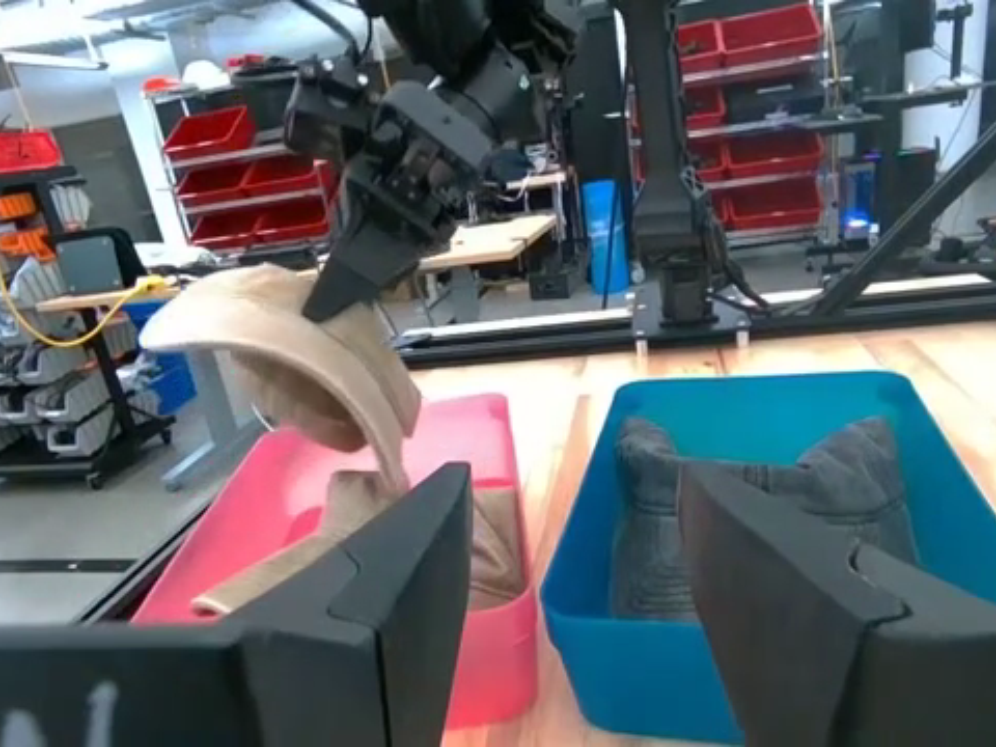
### With x increasing rightward, is the step dx from the image centre to the blue tray at 750,418 positive?
1) yes 2) no
1)

### Which way should the blue tray at 750,418 be pushed to move it toward the nearest side edge of the photo, left or right?
1) left 2) right
2)

### Which vertical line of a 3x3 composition grid lies farther from the pink bin at 256,519: right or left?
1) left 2) right
2)

